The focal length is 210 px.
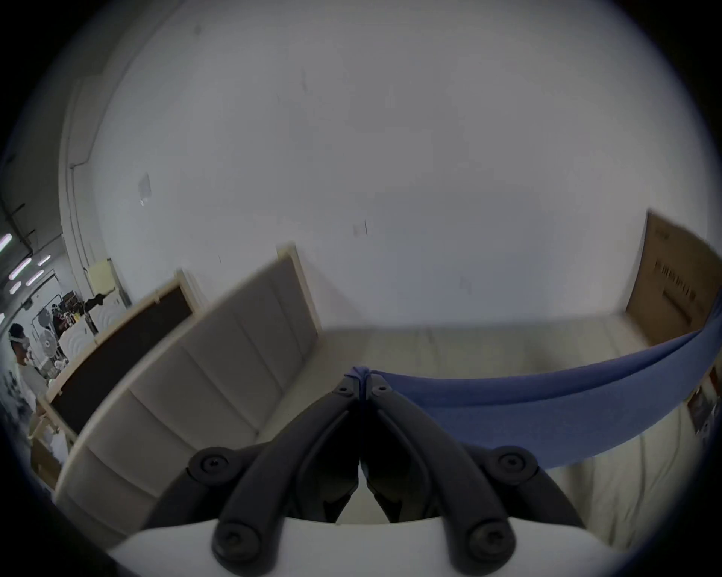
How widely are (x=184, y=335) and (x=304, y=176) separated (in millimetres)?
576

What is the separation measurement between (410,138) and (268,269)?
0.576 m

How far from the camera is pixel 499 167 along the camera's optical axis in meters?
0.461

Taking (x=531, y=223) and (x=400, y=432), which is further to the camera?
(x=531, y=223)

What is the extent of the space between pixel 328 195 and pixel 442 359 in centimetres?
62.8

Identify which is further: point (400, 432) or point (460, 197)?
point (460, 197)

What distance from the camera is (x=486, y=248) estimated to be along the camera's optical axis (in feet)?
1.943

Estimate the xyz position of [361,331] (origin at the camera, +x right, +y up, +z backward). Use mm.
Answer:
(-1, -163, -814)

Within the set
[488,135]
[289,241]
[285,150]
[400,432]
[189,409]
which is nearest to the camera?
[400,432]

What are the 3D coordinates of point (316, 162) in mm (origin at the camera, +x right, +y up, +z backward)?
(-141, 403, -591)

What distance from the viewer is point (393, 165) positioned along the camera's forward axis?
547 millimetres

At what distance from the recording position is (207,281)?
1.010m

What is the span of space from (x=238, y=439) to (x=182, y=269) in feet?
3.792

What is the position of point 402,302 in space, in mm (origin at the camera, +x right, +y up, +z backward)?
(148, -49, -767)

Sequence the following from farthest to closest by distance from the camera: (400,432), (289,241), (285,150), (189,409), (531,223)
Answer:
1. (289,241)
2. (285,150)
3. (531,223)
4. (189,409)
5. (400,432)

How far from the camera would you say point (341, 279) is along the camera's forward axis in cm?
78.2

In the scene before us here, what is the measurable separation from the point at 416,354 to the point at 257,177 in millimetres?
832

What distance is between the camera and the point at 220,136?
1.947 ft

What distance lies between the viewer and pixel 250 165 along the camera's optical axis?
639 millimetres

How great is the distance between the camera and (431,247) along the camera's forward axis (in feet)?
2.103

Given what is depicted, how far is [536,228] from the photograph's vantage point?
507 millimetres

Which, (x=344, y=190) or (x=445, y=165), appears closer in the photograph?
(x=445, y=165)

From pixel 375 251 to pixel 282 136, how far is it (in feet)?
1.687
